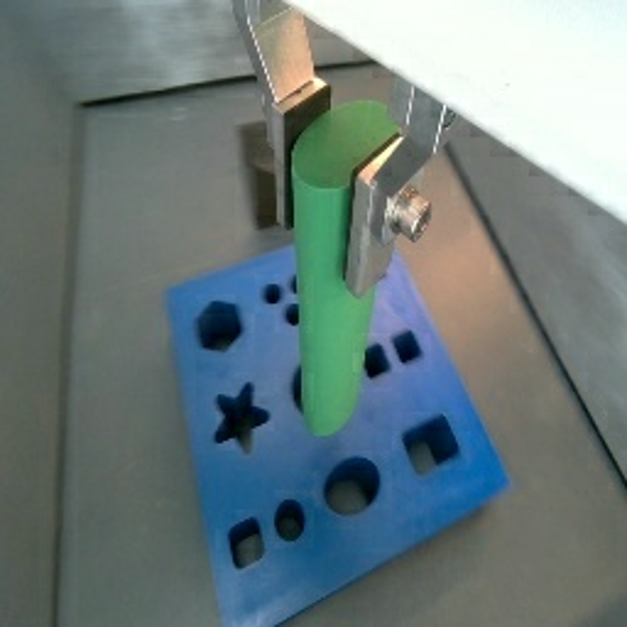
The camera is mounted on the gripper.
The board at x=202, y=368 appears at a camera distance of 0.326 metres.
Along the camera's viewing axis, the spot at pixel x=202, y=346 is 0.359 metres out.
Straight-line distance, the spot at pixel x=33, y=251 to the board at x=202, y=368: 0.215 metres.
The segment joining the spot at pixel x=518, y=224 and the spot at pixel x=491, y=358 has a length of 0.141 metres.
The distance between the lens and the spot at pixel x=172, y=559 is 0.309 metres.
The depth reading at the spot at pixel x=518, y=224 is 0.457 metres.
